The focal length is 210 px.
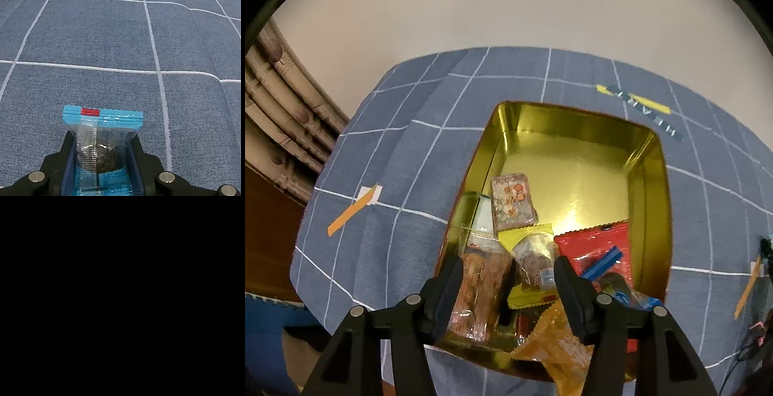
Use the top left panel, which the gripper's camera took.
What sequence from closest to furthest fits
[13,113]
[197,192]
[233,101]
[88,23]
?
[197,192] → [13,113] → [233,101] → [88,23]

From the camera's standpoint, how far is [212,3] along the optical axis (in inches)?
10.58

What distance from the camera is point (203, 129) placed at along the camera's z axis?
0.143 meters

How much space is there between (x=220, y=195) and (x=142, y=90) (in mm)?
103

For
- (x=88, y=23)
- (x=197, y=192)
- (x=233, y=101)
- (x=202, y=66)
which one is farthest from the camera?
(x=88, y=23)

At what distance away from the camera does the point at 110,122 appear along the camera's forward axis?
0.357ft

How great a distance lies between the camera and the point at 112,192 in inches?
4.10

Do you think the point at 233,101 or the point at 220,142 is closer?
the point at 220,142

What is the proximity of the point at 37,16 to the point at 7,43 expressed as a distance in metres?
0.053

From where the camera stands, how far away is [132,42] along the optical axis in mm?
193

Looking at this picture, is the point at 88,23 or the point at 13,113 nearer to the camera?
the point at 13,113

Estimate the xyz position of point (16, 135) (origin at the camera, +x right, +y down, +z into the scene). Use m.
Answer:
(-0.069, 0.027, 0.126)

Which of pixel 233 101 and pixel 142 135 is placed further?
pixel 233 101

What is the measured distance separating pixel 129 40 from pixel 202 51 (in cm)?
7.5

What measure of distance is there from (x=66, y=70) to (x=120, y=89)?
4.7cm

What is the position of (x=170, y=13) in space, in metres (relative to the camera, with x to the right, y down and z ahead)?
(0.064, -0.103, 0.234)

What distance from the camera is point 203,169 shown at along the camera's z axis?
0.124 m

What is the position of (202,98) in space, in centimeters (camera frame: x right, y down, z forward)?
(6.7, 0.1, 16.0)

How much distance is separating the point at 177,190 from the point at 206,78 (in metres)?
0.127

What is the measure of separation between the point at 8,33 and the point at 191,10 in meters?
0.227

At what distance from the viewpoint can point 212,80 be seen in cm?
17.3

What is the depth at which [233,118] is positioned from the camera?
0.151 meters

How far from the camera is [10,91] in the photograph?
147 millimetres
